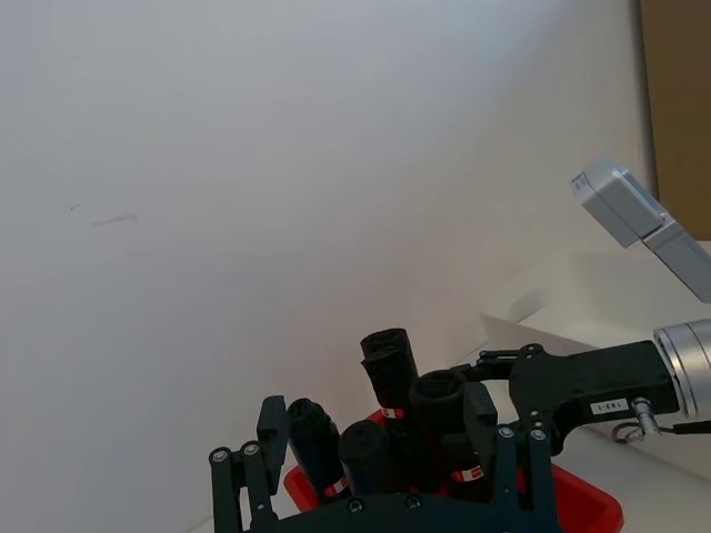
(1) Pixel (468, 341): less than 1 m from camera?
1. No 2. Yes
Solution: 2
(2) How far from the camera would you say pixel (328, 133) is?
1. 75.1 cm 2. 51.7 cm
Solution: 2
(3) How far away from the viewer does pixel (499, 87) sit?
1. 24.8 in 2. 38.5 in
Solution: 1
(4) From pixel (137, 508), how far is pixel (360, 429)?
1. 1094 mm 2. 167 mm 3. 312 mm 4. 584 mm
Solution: 3
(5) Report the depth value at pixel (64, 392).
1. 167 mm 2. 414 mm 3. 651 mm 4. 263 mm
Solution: 2
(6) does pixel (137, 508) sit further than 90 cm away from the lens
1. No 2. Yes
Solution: 1
